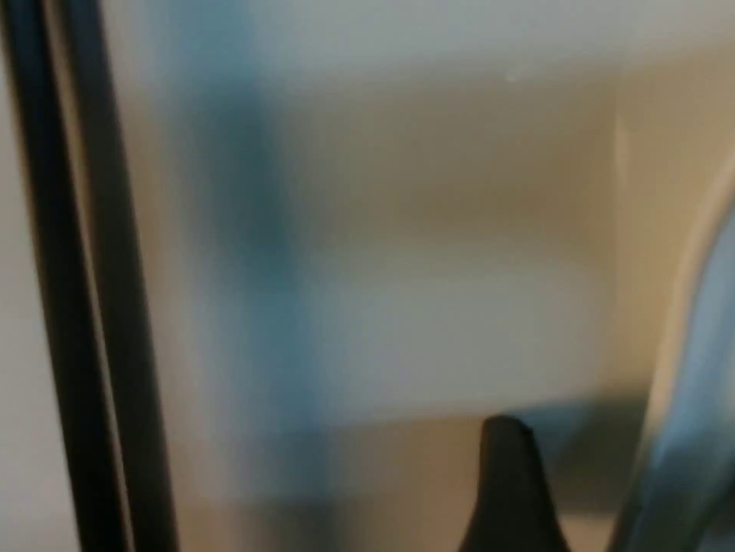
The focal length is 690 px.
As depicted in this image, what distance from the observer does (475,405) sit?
0.12 metres

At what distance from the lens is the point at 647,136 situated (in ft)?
0.32

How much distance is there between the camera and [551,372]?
0.366 feet

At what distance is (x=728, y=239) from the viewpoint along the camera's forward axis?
10.1cm

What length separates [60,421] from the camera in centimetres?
12.0

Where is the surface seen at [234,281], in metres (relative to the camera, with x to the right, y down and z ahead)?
(-0.021, 0.001, 0.110)

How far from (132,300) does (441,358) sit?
5.0 cm

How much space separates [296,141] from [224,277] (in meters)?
0.03

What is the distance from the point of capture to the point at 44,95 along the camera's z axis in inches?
3.96

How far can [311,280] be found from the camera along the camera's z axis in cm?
10.9

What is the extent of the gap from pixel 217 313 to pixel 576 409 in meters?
0.06

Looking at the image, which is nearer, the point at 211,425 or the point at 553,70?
the point at 553,70

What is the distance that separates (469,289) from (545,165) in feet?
0.07

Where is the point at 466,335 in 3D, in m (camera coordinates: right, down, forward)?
(0.016, 0.010, 0.110)

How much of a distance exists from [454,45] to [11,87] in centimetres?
6.2

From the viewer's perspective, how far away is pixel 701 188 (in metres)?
0.10

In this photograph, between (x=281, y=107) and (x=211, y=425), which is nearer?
(x=281, y=107)

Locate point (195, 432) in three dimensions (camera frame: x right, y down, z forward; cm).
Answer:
(-2.9, 2.7, 12.1)

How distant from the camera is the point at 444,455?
11.9 centimetres
